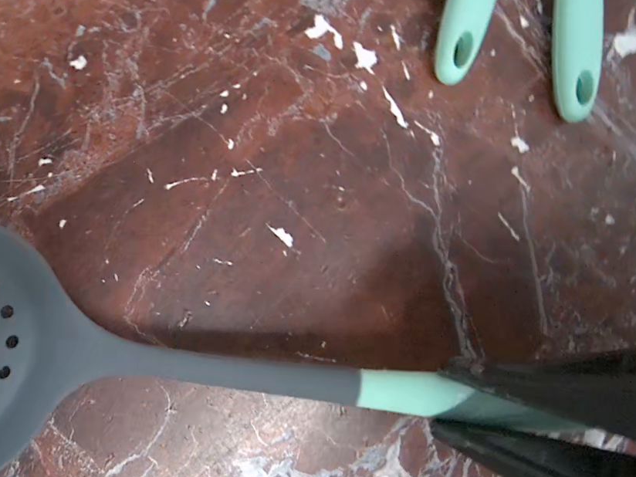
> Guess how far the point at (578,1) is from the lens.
About 27.6 centimeters.
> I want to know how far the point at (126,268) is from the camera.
21.1 centimeters or so.
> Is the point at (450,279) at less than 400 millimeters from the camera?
yes
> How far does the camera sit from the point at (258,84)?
It's 23.5 centimeters away.
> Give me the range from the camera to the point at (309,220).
It's about 24.3 centimeters away.
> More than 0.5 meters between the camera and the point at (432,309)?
no
